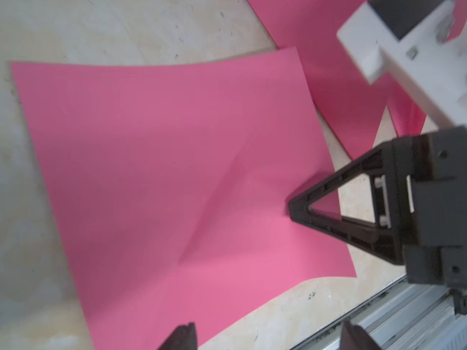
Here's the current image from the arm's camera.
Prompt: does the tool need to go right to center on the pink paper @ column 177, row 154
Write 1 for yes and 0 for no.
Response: 0

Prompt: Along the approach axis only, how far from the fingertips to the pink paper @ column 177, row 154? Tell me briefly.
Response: Roughly 10.4 cm ahead of the tips.

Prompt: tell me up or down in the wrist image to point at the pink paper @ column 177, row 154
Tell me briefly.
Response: Looks like up.

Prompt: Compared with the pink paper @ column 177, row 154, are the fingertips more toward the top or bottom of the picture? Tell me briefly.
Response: The fingertips are nearer the bottom of the picture than the pink paper @ column 177, row 154.

